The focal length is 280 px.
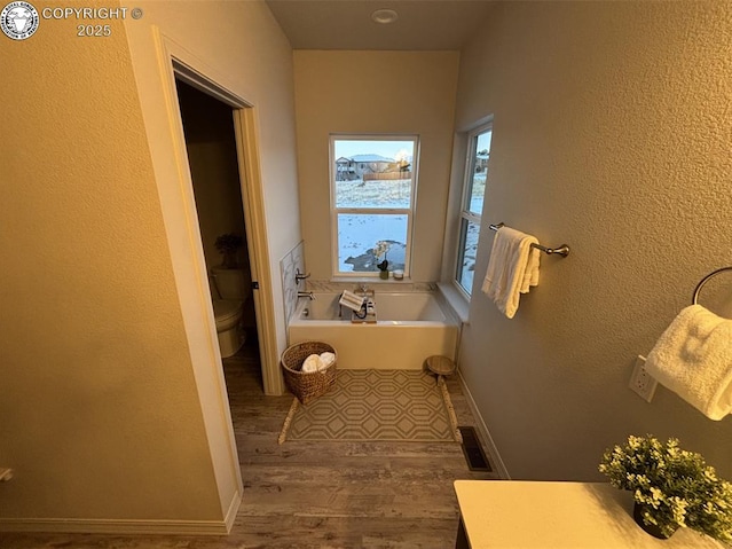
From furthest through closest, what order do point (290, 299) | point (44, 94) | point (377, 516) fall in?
point (290, 299), point (377, 516), point (44, 94)

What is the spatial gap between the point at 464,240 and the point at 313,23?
2.11 m

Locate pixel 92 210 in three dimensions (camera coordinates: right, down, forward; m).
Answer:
(-0.82, -0.19, 0.83)

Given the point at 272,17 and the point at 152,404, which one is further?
the point at 272,17

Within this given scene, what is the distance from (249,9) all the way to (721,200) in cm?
206

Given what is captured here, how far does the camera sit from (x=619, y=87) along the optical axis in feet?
2.92

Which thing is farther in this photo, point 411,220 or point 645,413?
point 411,220

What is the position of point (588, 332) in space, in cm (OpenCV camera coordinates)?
(79, 21, 100)

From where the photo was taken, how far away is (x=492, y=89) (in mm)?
1796

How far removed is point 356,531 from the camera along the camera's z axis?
1.32 m

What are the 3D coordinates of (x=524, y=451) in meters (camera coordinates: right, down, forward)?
(0.78, 0.87, 1.38)

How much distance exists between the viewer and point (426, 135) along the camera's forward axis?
2656 millimetres

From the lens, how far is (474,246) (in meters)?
2.41

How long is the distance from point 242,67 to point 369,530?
7.65 ft

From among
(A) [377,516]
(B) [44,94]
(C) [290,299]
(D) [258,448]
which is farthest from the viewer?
(C) [290,299]

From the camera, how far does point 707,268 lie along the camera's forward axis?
2.18ft

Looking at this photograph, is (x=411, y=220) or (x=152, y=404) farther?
(x=411, y=220)

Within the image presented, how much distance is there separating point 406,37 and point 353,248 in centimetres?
188

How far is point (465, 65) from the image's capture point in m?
2.29

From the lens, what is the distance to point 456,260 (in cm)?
292

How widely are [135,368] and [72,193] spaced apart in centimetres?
61

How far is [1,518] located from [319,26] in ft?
10.6

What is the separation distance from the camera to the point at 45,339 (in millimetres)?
965
